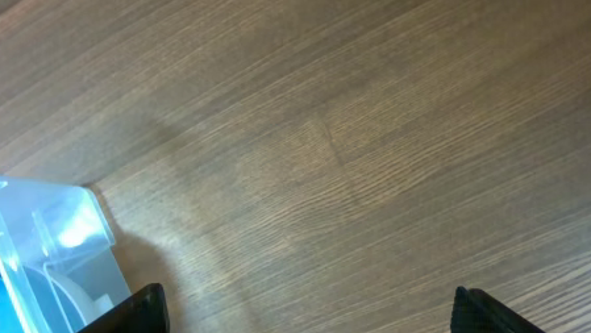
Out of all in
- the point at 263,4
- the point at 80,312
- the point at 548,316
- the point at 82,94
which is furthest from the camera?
the point at 82,94

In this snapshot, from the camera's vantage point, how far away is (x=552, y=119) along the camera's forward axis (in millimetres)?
343

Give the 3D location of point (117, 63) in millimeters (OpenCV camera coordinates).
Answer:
(-184, -107, 451)

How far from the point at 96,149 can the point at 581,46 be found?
0.467 meters

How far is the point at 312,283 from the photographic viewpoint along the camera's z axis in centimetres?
38.9

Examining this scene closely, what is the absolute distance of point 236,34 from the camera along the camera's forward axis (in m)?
0.419

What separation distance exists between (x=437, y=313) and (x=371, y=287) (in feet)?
0.194

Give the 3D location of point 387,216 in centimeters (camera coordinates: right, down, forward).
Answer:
(8.2, 4.4, 37.5)

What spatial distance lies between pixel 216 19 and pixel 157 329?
383mm

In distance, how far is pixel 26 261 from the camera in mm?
327

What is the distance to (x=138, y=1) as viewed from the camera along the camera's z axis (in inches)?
17.67

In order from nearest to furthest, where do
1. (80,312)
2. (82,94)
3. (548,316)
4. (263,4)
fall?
(548,316), (80,312), (263,4), (82,94)

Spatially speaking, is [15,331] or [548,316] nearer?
[548,316]

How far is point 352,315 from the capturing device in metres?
0.379

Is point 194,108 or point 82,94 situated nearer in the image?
point 194,108

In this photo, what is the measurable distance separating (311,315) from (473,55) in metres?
0.271

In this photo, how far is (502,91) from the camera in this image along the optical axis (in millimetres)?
354

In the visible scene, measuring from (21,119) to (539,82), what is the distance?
521mm

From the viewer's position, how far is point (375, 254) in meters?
0.376

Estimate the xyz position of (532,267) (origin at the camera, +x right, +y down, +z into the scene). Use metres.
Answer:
(0.196, 0.084, 0.343)

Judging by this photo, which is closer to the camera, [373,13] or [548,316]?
[548,316]

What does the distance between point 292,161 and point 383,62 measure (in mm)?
123

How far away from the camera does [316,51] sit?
1.306 feet
